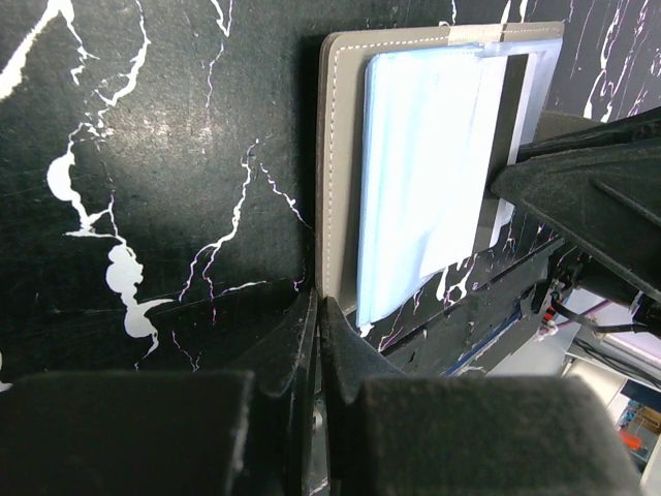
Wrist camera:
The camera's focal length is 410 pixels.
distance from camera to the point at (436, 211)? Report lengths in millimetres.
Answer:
I'd say 154mm.
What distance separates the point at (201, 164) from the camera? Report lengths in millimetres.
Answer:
Roughly 100mm.
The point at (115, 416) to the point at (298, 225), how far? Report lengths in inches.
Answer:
Close to 4.0in.
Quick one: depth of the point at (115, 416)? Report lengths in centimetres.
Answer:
Estimated at 3.1cm.
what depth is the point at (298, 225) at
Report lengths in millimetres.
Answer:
131mm from the camera.
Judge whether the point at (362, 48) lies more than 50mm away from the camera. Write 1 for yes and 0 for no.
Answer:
1
